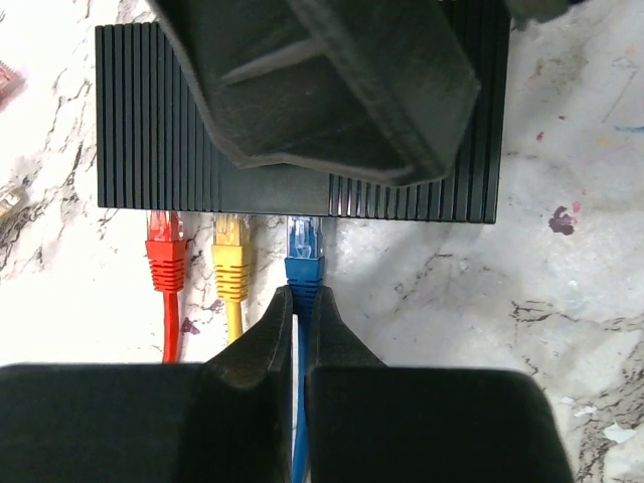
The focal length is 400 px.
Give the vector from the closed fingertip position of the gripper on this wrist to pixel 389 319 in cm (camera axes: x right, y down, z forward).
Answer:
(3.2, 0.9, 0.3)

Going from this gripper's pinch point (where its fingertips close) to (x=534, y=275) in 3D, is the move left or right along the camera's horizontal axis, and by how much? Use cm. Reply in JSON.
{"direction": "right", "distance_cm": 8.1}

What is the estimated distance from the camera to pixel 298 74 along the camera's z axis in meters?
0.07

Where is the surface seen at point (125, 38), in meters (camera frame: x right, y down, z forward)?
(-0.070, -0.072, 0.136)

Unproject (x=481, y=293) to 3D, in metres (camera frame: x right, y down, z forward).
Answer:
(0.057, 0.017, 0.143)

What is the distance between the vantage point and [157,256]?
0.16m

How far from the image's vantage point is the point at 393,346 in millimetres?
152

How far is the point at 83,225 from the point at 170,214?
60 millimetres

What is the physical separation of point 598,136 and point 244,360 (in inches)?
5.22

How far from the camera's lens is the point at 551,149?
0.438 feet

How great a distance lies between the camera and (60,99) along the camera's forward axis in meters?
0.18

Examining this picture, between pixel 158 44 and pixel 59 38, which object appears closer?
pixel 158 44

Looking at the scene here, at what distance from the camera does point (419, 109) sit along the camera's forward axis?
0.05 metres

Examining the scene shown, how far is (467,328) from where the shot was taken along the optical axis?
0.477 feet

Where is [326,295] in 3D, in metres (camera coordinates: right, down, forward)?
(0.000, 0.017, 0.134)

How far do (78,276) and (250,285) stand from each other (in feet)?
0.29

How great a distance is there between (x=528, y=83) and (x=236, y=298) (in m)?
0.13

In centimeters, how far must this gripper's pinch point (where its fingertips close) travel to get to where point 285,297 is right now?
2.0

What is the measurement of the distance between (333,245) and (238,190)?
42mm

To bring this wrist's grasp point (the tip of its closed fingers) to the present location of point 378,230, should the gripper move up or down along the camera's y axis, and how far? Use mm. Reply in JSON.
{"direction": "up", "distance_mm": 25}

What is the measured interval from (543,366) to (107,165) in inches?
6.84

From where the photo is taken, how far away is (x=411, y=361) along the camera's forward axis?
0.497ft

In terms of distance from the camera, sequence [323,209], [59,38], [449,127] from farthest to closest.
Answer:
[59,38]
[323,209]
[449,127]

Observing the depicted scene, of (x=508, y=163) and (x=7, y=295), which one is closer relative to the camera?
(x=508, y=163)

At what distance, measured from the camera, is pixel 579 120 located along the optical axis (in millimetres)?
131

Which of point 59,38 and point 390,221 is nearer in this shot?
point 390,221

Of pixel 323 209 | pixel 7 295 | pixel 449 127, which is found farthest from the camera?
pixel 7 295
